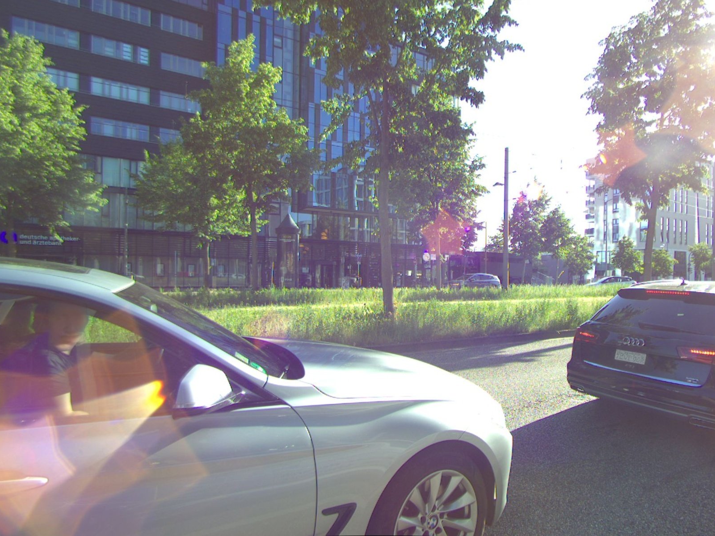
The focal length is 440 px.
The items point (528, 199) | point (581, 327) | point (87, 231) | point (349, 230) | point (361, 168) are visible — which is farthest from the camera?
point (349, 230)

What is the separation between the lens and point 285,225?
2941 cm

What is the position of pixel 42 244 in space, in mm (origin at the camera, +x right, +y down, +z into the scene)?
(-25252, -1828, 36720)

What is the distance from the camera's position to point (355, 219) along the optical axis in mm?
55548

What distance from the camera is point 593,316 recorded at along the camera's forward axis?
4603 mm

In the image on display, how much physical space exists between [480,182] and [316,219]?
120 feet

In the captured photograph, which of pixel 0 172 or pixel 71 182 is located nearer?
pixel 0 172

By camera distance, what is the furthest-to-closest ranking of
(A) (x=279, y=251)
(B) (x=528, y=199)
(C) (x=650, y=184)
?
(B) (x=528, y=199) → (A) (x=279, y=251) → (C) (x=650, y=184)

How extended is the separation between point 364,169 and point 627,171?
352 inches

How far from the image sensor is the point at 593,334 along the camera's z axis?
4.49 meters

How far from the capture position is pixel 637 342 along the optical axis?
3936 millimetres

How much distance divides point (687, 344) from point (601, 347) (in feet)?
2.46

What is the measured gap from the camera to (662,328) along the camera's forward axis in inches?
149

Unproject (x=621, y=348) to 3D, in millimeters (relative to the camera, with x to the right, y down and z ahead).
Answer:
(2570, 754, 4146)

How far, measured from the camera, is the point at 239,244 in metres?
44.4

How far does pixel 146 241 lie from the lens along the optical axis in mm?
40312

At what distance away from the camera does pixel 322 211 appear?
5052 cm

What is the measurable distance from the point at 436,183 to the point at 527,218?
2228 centimetres

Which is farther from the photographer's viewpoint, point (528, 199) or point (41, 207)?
point (528, 199)

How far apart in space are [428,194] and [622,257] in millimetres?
40797

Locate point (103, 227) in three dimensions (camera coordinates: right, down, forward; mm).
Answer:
(-21634, -3326, 38770)

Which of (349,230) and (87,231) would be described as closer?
(87,231)

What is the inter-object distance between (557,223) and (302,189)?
16.7 meters
